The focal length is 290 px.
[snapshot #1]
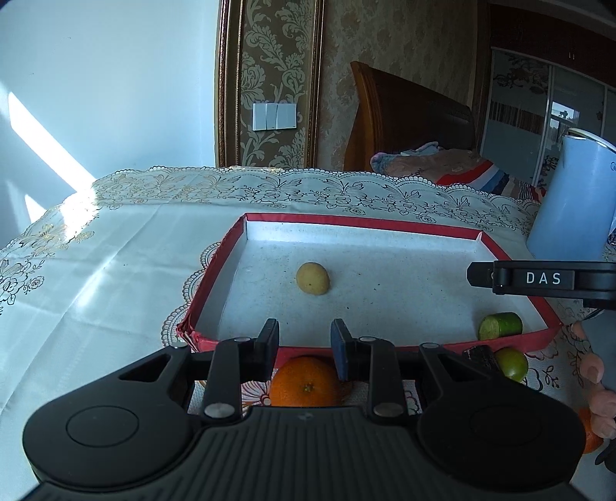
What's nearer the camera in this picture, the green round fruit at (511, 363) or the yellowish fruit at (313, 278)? The green round fruit is nearer the lens.
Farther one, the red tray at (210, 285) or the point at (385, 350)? Looks like the red tray at (210, 285).
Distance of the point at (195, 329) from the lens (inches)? Depth: 7.4 inches.
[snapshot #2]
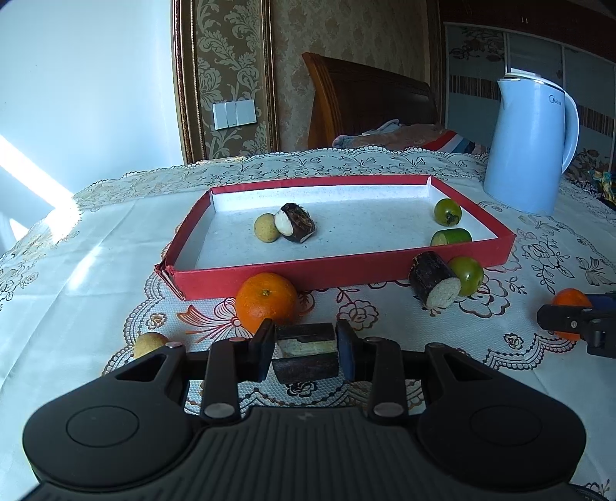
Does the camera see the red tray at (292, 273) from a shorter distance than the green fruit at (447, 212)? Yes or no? yes
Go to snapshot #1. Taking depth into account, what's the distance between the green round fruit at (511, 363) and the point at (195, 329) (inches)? Looks like 9.3 inches.
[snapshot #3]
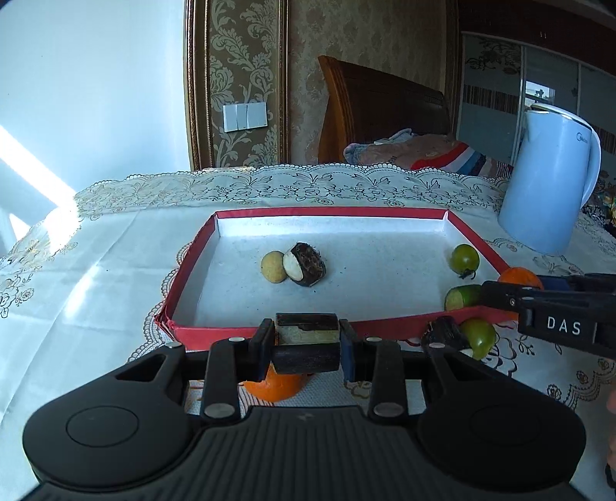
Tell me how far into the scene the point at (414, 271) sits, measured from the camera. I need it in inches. I'd say 11.8 inches.
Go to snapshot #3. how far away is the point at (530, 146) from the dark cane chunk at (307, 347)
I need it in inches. approx 18.2 inches
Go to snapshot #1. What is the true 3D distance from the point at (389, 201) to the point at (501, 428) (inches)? approx 19.1 inches
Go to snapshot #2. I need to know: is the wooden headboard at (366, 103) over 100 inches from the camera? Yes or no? no
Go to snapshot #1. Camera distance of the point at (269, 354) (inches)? Around 4.3 inches.
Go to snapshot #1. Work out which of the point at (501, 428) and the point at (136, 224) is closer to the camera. The point at (501, 428) is nearer.
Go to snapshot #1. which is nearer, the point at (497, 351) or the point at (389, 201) The point at (497, 351), I think.
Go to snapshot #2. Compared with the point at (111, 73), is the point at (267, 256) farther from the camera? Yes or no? no
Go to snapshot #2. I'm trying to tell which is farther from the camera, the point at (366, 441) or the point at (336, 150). It's the point at (336, 150).
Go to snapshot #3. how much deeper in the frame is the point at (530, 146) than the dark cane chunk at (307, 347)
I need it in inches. 7.6 inches.
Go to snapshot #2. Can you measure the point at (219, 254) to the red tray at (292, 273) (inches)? Roughly 4.1 inches.
